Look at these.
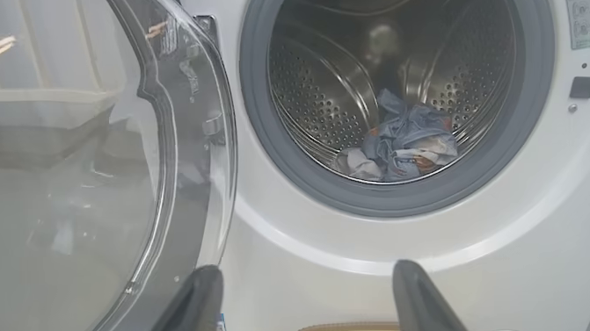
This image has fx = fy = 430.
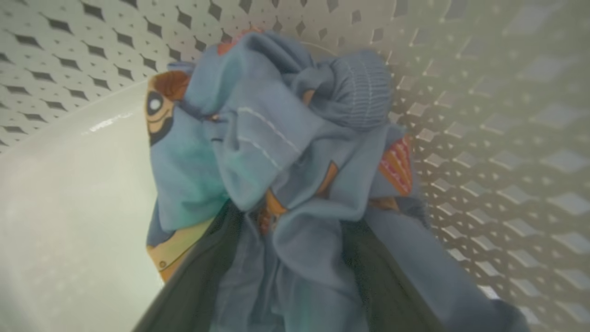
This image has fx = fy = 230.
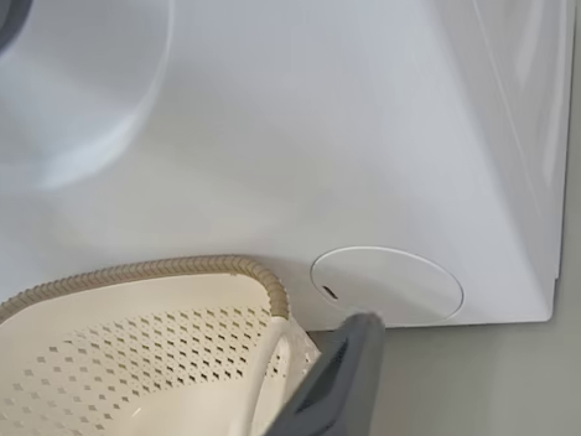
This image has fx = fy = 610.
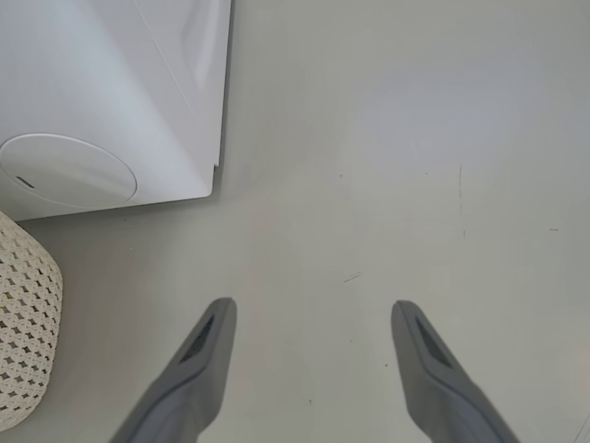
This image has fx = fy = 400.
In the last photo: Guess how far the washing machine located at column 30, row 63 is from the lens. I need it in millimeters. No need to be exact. Depth: 246 millimeters.
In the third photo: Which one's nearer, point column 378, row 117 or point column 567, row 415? Point column 378, row 117.
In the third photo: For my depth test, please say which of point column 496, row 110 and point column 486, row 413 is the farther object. Point column 486, row 413 is further.
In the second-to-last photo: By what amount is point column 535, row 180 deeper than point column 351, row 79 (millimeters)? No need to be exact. Point column 535, row 180 sits 105 millimeters further back.
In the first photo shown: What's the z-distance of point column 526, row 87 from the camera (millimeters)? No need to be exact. Its depth is about 438 millimeters.
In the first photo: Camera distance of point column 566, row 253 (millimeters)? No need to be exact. 490 millimeters.
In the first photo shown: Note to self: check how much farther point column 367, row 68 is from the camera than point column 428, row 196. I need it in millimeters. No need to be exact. It's 249 millimeters farther away.
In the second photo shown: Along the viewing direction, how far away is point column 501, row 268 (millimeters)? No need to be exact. 132 millimeters.
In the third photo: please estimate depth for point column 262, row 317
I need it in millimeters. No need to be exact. It's about 462 millimeters away.
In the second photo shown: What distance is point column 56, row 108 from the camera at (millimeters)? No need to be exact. The depth is 88 millimeters.
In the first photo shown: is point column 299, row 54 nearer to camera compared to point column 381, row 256 Nope
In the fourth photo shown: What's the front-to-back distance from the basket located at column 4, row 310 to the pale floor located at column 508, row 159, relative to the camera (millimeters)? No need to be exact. Estimated 66 millimeters.
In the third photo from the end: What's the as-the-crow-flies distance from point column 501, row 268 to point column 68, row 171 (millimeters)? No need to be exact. Roughly 255 millimeters in a straight line.
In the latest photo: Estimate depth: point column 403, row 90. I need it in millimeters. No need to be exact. Estimated at 429 millimeters.
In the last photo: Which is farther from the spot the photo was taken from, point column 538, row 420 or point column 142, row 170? Point column 142, row 170 lies farther out.
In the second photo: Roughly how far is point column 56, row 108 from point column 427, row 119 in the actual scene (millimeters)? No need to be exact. About 187 millimeters, straight-line.
